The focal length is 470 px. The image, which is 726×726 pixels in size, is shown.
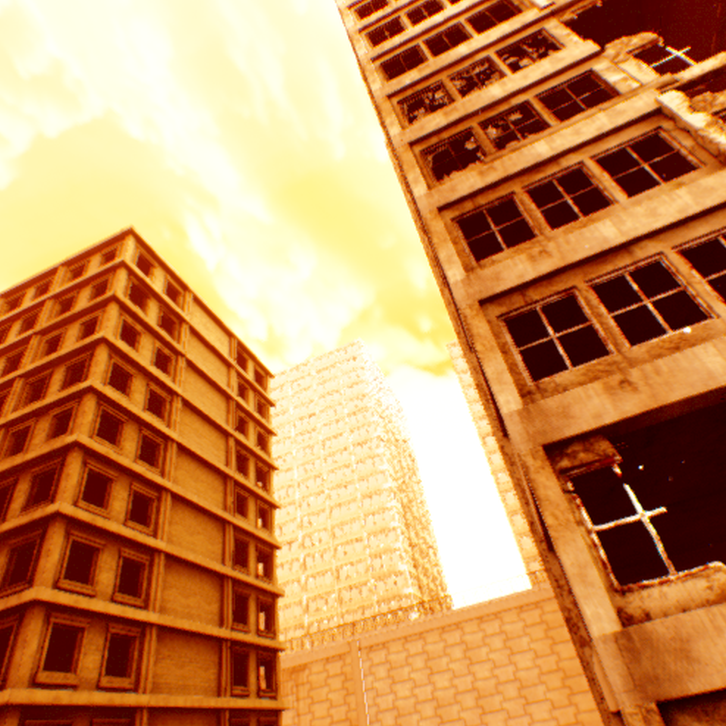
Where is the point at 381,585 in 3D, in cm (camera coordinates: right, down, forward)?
(241, 2936, 5928)

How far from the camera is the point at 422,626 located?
45755 millimetres

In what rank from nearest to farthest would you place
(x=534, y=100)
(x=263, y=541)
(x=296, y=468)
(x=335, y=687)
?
(x=534, y=100), (x=263, y=541), (x=335, y=687), (x=296, y=468)

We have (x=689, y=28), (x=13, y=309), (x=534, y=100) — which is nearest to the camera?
(x=534, y=100)

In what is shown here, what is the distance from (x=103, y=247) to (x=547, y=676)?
4861cm

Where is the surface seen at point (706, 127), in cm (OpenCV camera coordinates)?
(607, -412, 849)

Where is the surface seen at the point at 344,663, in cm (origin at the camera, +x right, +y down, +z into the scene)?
(-193, 3156, 4675)

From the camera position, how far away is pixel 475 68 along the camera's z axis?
13623 mm

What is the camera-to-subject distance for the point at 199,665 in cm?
2041

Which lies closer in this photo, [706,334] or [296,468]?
[706,334]

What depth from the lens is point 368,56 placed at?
16502 millimetres

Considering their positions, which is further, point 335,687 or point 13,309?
point 335,687

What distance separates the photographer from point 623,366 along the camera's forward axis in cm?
661

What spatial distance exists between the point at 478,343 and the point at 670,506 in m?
6.23

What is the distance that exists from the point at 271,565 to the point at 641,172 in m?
27.7

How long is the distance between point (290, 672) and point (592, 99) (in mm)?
55325

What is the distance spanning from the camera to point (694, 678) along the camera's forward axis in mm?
4256

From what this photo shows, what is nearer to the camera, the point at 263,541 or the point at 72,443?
the point at 72,443

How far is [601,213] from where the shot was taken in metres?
8.49

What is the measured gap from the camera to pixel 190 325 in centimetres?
3099

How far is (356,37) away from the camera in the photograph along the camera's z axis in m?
17.9

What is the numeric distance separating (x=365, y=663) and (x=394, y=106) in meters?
49.9

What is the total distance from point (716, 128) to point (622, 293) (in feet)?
10.0
